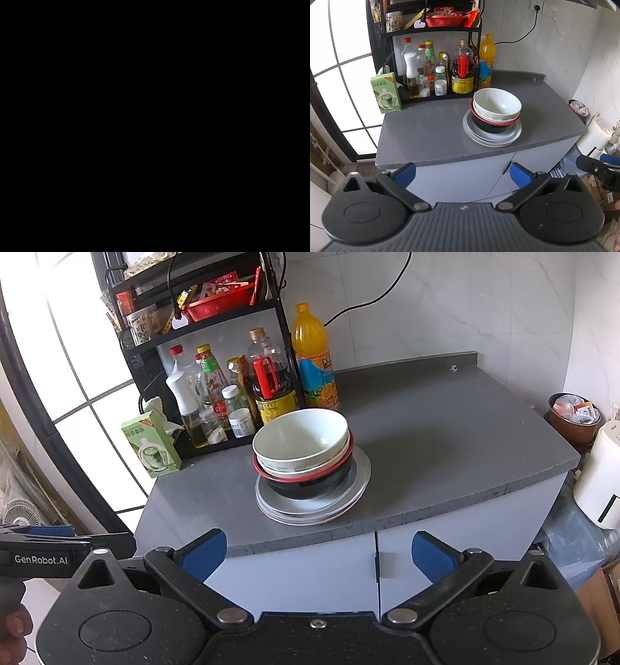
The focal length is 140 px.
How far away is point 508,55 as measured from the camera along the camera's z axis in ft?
2.436

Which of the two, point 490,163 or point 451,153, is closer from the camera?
point 451,153

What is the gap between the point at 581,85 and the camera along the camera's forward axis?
0.986 meters

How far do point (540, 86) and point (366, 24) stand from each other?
1.075 m

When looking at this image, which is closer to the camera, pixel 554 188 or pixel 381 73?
pixel 554 188

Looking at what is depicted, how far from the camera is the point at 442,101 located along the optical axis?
0.626 m

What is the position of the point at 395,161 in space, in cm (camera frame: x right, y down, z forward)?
(-21.1, 9.7, 41.0)

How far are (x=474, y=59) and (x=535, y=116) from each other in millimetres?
373

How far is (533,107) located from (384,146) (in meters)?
0.667

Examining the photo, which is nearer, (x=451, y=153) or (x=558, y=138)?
(x=451, y=153)

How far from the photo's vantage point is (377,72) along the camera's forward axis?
64.0cm

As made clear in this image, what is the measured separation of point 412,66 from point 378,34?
23.8 cm

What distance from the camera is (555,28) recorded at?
60.9cm

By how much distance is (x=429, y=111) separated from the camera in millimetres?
577

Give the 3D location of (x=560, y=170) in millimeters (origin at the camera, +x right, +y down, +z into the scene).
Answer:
(767, 316, 910)

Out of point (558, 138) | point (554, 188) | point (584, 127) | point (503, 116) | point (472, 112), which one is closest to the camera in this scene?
point (554, 188)

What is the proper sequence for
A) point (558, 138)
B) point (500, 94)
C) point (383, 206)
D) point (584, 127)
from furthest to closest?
point (584, 127), point (558, 138), point (500, 94), point (383, 206)

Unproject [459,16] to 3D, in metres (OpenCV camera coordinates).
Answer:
(-0.015, -0.438, 0.424)

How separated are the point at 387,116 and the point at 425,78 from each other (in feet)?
0.741

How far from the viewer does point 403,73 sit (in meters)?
0.666

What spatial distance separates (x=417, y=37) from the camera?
0.566 m

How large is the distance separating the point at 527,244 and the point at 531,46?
95.8 centimetres

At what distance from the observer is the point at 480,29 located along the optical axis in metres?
0.457
